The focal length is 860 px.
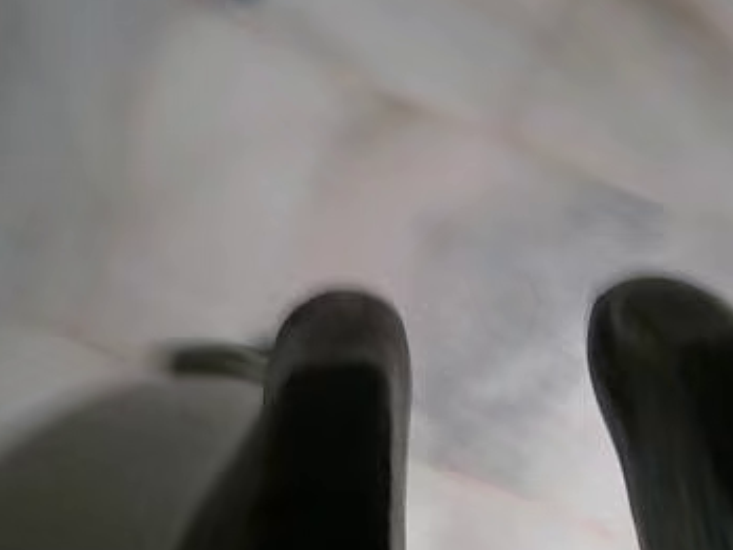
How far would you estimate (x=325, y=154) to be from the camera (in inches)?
24.90

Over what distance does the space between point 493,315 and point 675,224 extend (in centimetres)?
15.5

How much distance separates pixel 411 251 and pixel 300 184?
0.096m

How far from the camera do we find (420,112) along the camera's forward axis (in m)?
0.636

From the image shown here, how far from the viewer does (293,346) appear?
0.273ft

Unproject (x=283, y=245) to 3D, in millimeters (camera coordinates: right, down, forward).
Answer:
(-61, -21, 630)

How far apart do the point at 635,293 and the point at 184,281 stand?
557 millimetres

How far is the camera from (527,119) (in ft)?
2.094

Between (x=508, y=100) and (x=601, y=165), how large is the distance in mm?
86

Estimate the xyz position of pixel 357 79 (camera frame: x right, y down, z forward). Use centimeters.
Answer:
(-0.7, -14.5, 63.5)

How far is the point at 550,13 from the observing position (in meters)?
0.643

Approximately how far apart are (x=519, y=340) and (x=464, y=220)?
0.099 metres

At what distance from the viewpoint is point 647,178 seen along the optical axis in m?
0.641

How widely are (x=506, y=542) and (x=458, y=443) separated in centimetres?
8.3

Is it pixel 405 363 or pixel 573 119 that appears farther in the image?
pixel 573 119

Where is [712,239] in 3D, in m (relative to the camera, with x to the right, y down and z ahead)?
(0.264, -0.027, 0.641)

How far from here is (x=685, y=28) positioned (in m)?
0.653

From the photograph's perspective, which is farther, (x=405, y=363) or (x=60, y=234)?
(x=60, y=234)

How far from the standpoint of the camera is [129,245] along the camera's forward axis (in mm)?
626

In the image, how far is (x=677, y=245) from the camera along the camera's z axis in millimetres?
639
